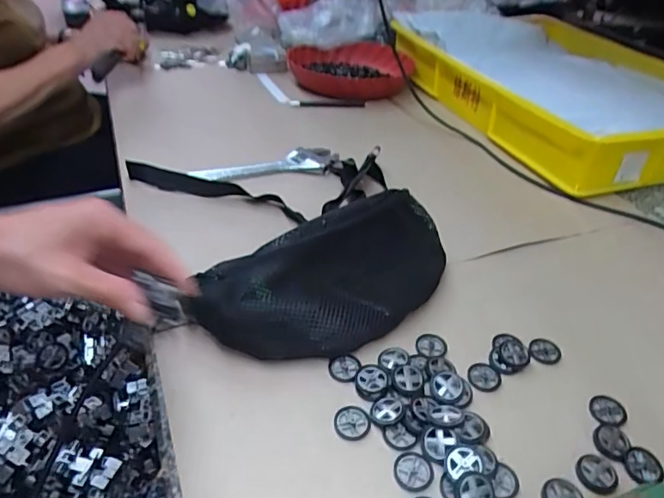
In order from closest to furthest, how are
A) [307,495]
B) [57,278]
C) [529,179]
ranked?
[57,278], [307,495], [529,179]

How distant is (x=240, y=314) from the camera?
1.358 feet

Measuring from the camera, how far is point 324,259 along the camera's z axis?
44.3 centimetres

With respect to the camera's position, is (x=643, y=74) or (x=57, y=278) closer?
(x=57, y=278)

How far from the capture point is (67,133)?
2.989ft

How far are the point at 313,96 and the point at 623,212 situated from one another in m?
0.555

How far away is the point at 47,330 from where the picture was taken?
520 millimetres

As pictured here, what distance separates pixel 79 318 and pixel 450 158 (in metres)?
0.557

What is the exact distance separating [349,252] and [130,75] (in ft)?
2.420

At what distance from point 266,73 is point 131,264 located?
763mm

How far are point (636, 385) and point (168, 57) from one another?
104.7 centimetres

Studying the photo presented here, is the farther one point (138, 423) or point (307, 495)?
point (138, 423)

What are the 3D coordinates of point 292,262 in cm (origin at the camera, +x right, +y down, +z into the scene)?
(-3.3, 1.1, 42.5)

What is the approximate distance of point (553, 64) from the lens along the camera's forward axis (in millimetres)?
1039

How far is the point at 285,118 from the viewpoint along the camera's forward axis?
0.904 m

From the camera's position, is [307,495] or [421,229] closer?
[307,495]

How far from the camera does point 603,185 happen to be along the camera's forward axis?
2.197 feet

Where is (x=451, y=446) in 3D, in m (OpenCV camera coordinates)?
(0.086, 0.143, 0.363)

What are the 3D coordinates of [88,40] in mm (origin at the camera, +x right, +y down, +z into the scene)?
(-402, -345, 842)

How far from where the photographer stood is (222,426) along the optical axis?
387 mm

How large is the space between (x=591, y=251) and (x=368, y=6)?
2.368 feet

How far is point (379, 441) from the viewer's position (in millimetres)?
375

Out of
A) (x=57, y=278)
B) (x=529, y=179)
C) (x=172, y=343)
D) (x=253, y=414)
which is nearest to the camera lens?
(x=57, y=278)
